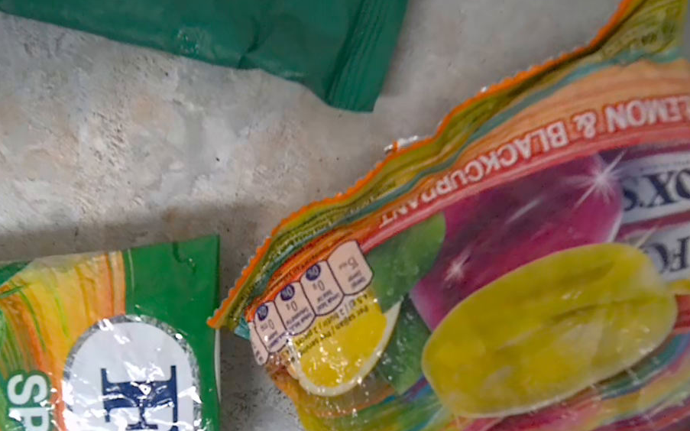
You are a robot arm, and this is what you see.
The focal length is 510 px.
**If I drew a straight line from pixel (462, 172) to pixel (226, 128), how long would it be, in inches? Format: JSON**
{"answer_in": 2.9}

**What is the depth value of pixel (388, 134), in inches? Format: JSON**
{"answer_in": 6.1}

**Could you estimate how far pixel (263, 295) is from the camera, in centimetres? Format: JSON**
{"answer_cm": 13.1}

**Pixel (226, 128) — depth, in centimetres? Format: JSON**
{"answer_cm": 15.9}

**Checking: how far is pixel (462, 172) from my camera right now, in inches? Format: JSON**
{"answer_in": 4.8}

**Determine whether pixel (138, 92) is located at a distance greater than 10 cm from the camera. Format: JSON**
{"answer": true}

